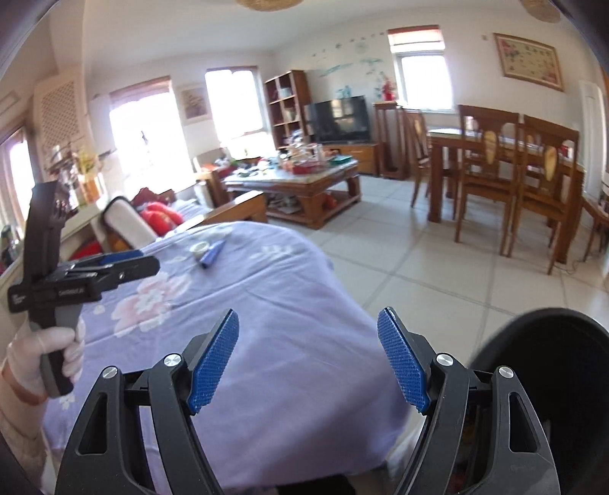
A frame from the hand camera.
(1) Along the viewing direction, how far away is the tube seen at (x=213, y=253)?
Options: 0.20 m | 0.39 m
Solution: 0.39 m
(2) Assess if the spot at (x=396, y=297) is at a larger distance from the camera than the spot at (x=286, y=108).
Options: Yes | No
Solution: No
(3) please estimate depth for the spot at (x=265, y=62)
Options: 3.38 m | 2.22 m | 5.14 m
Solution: 3.38 m
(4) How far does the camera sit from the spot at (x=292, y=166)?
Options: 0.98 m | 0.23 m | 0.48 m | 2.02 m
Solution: 2.02 m
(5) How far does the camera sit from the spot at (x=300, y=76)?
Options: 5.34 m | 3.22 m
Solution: 3.22 m
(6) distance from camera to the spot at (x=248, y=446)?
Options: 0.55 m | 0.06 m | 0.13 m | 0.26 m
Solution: 0.13 m
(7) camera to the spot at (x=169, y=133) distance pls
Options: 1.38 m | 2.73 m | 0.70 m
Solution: 2.73 m
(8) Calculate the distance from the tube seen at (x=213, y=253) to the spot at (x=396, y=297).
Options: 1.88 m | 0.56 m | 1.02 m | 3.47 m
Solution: 1.02 m
